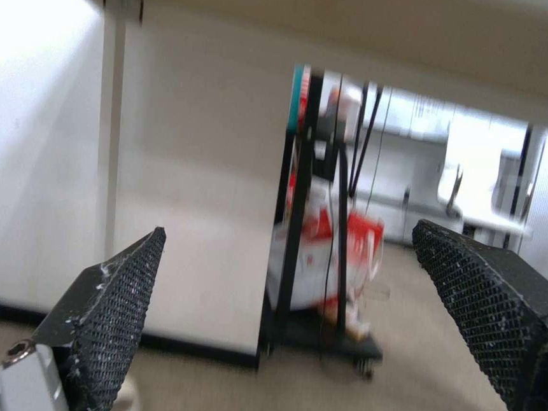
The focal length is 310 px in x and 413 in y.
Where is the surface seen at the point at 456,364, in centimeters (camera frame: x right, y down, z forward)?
(70.0, 45.9, 119.8)

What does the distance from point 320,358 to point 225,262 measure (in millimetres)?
425

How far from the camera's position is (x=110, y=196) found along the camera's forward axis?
2.478ft

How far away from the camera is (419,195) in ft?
9.451

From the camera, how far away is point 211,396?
0.773 m

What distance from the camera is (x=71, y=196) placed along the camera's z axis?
0.791 m

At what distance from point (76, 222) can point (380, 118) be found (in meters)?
2.290

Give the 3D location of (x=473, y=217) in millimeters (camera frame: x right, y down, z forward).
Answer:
(1365, 64, 2141)

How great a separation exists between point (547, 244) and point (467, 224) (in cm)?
108.5

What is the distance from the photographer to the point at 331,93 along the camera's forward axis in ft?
3.434

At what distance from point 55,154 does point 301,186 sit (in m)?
0.672

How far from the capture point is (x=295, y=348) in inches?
36.38

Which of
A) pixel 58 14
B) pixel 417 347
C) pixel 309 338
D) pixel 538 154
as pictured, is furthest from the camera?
pixel 538 154

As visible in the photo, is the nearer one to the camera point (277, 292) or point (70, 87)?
point (70, 87)

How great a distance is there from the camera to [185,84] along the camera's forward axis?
30.36 inches

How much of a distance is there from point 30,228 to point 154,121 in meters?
0.403

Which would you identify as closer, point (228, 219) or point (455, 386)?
point (228, 219)

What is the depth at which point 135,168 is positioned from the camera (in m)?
0.786

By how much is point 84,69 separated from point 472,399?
138.1 cm

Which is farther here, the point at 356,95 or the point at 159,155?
the point at 356,95

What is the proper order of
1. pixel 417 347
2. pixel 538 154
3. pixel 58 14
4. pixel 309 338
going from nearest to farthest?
pixel 58 14 → pixel 309 338 → pixel 417 347 → pixel 538 154

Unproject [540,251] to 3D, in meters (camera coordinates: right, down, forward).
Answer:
(2.255, 0.293, 2.658)

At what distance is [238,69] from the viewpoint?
2.554ft
